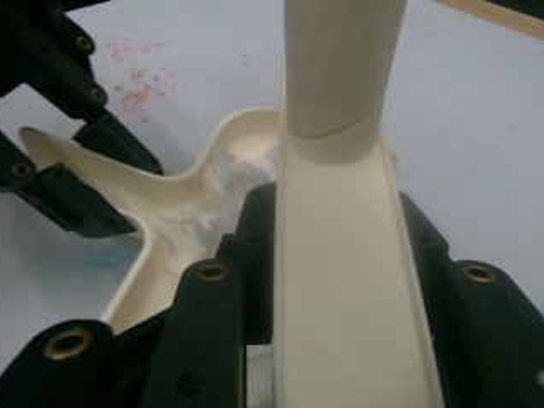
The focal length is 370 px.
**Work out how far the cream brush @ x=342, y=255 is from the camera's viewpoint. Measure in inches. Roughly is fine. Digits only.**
3

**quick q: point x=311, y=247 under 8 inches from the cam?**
Yes.

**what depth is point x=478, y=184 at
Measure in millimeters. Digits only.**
218

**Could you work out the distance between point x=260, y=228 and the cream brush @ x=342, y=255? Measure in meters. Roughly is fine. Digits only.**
0.02

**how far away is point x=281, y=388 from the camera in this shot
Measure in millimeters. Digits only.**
61

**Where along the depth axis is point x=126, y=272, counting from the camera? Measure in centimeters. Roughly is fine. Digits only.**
19

